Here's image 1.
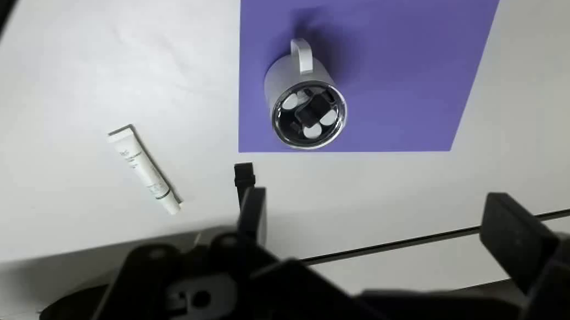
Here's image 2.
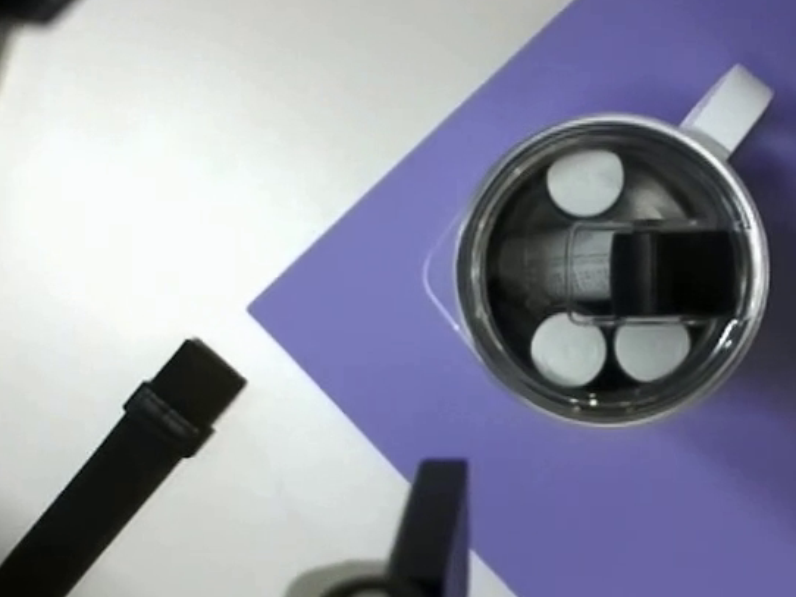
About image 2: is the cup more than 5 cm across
Yes.
